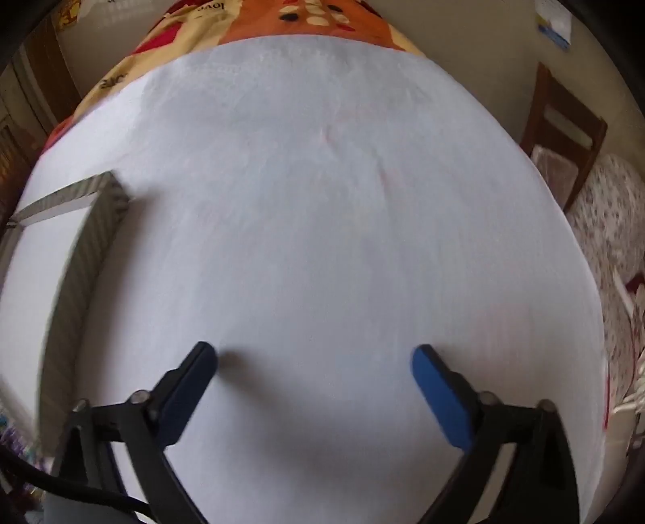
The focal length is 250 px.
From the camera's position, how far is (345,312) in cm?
12.3

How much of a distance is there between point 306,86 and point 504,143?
0.215m

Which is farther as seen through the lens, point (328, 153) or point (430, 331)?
point (328, 153)

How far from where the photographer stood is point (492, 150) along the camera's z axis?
17.3cm

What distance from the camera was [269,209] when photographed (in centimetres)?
15.1

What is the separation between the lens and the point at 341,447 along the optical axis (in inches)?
3.74

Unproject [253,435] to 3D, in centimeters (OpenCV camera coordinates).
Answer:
(-2.8, 7.7, 9.8)

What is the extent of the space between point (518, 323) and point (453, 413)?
0.328 ft

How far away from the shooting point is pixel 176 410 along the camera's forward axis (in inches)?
2.60

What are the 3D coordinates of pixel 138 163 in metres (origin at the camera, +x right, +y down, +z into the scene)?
(-0.163, -0.105, 0.173)

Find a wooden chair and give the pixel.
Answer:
(564,136)

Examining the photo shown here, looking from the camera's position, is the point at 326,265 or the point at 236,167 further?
the point at 236,167

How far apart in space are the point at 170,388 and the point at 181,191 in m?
0.149

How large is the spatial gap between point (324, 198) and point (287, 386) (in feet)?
0.372

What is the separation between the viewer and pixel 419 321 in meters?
0.119

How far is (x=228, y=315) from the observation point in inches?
4.87

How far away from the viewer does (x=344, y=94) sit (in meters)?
0.179

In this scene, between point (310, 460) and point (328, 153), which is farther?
point (328, 153)
